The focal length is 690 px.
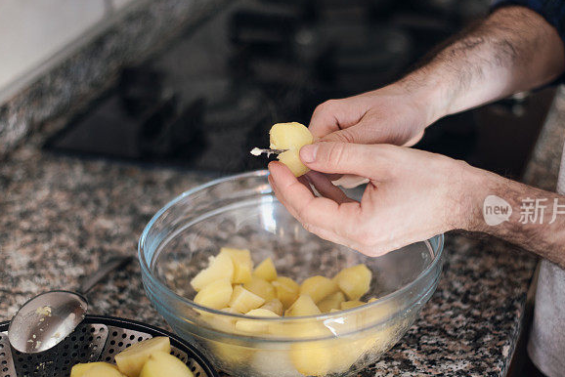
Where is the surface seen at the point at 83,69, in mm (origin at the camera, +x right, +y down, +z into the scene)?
(-436, -260, 1545)

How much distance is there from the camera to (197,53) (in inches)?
69.2

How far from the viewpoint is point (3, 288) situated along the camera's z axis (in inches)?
40.2

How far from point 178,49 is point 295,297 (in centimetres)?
103

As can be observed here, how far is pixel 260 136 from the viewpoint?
138 cm

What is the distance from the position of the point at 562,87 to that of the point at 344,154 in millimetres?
1065

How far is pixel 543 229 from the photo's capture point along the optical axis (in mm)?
781

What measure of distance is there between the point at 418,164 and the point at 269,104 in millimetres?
765

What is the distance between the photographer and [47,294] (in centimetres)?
86

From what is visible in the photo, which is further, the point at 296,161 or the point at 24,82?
the point at 24,82

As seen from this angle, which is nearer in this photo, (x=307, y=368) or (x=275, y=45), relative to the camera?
(x=307, y=368)

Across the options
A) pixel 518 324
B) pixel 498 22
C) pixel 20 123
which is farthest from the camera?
pixel 20 123

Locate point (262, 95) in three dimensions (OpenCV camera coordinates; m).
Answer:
(-0.04, -0.21, 1.55)

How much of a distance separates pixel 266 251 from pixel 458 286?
0.99 feet

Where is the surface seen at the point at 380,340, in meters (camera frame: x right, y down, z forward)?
(0.12, 0.18, 0.82)

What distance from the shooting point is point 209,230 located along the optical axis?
1.07 meters

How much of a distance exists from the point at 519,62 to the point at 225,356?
67 cm

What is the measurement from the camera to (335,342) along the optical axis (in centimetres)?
77

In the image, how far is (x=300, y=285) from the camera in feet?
3.21

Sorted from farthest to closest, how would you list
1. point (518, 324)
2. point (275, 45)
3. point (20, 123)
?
point (275, 45) → point (20, 123) → point (518, 324)

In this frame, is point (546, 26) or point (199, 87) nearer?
point (546, 26)

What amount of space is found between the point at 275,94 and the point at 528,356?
0.77 metres

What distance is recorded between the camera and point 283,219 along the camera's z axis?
3.57 feet
